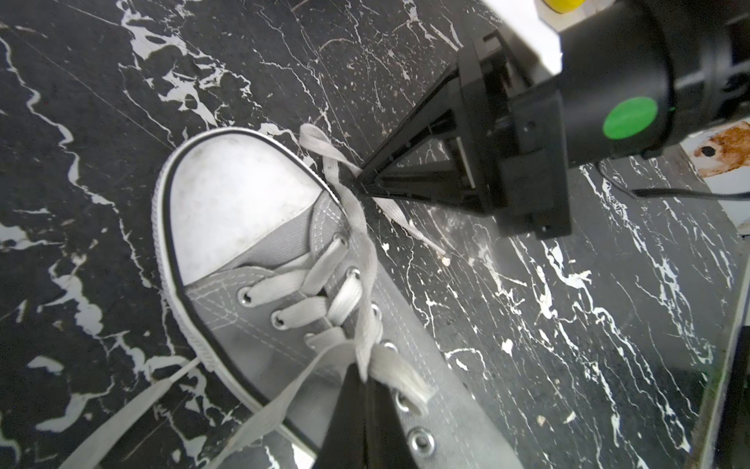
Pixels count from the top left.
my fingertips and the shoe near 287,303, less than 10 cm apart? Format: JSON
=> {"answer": true}
